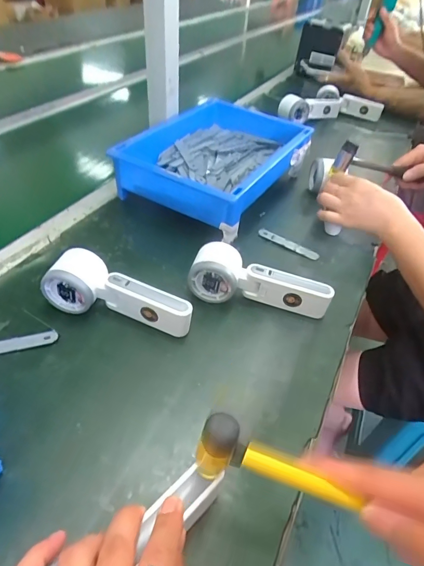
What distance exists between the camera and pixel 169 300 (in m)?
0.42

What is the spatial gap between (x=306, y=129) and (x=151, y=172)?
31.9 cm

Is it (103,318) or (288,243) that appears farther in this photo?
(288,243)

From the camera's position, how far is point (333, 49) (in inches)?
48.60

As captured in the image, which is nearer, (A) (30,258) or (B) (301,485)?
(B) (301,485)

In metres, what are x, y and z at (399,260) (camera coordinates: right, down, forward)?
(0.272, -0.033, 0.561)

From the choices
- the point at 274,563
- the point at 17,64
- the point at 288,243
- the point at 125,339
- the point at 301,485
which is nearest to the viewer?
the point at 301,485

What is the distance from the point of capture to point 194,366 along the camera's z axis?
402mm

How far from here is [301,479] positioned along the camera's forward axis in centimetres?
26.0

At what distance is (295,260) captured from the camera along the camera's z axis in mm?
546

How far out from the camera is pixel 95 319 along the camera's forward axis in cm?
44.0

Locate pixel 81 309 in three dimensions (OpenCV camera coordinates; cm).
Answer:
(-14.6, 2.9, 43.2)

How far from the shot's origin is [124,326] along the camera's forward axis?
1.409ft

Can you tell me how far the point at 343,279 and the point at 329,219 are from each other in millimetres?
107

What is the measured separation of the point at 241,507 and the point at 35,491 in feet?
0.54

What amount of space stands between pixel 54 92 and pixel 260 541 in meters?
1.36

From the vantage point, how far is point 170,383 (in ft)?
1.25

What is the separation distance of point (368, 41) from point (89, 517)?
1.85 m

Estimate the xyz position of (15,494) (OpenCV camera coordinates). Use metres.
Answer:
(-0.155, 0.167, 0.304)

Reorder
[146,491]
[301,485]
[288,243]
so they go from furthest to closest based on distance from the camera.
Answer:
[288,243] > [146,491] > [301,485]

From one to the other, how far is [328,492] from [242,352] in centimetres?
18.6

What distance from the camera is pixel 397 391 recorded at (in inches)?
26.28

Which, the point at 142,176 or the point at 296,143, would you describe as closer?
the point at 142,176
